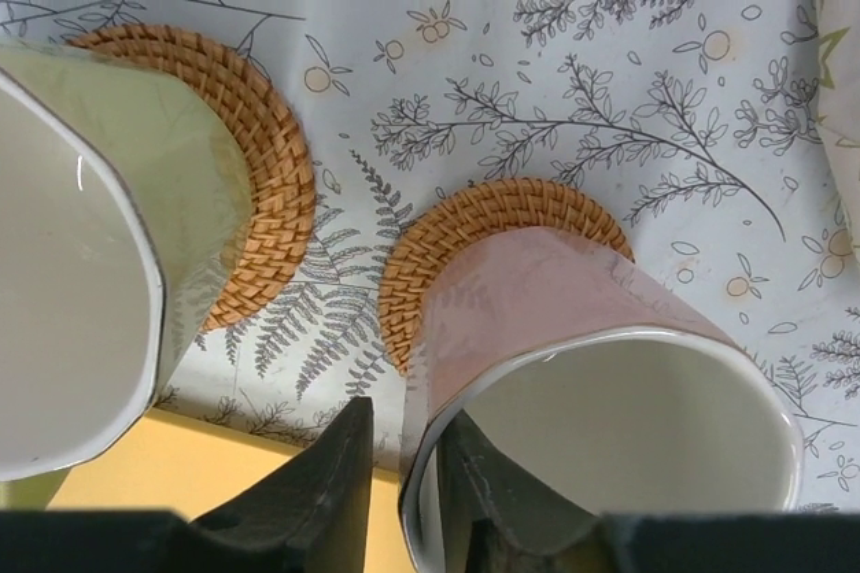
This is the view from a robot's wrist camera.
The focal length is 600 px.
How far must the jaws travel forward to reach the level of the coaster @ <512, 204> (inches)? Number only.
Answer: 3.6
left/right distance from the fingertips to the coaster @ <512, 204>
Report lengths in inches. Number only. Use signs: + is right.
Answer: +1.5
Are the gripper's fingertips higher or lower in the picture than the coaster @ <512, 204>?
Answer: lower
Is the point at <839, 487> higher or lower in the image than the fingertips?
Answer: lower
